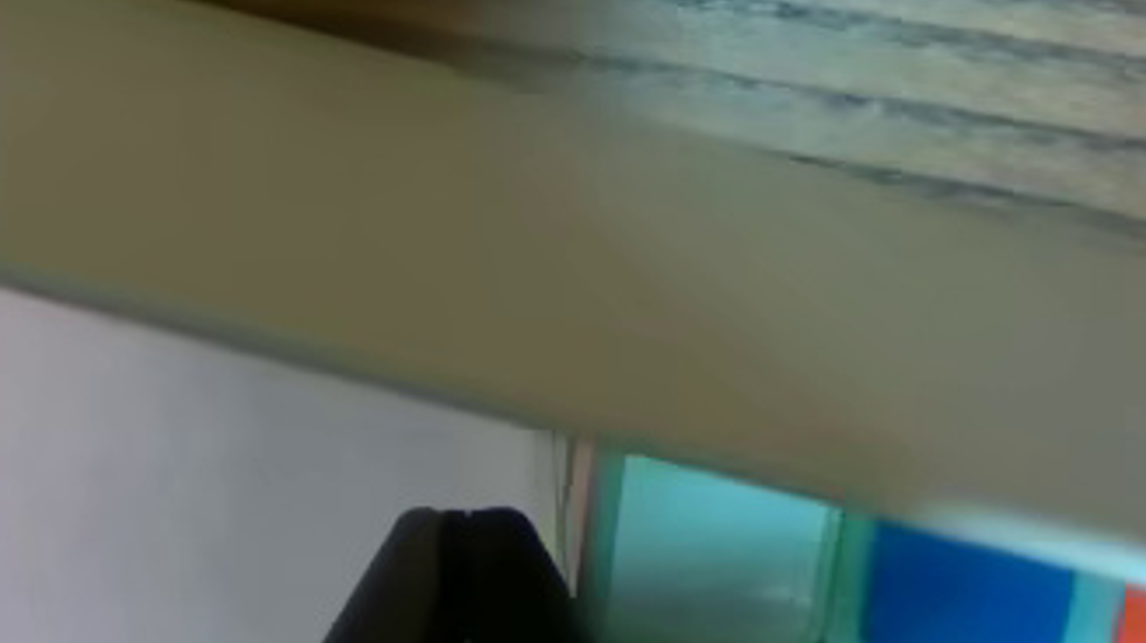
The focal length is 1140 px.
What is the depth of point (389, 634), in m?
0.070
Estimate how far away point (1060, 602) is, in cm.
10.8
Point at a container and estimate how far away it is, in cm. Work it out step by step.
Location: (955, 613)
Edge pixels: (831, 592), (1072, 637)
Span in the image = √((1072 - 831)² + (637 - 592)²) = 245 px
Real span ≈ 2.4 cm
Depth = focal length × real span / span in the image = 1140 × 2.4 / 245 = 11.2 cm
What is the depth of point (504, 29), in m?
0.137
